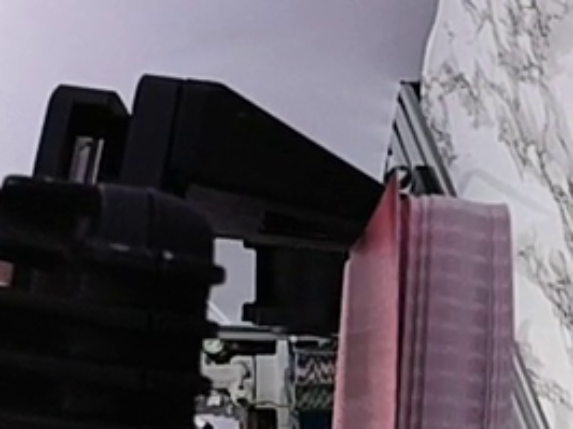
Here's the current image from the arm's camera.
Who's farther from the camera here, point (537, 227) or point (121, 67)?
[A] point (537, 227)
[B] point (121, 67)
[B] point (121, 67)

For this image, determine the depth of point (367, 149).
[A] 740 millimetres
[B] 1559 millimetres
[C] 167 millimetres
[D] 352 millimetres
[A] 740 millimetres

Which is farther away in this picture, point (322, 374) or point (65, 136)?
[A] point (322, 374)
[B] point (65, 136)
[A] point (322, 374)

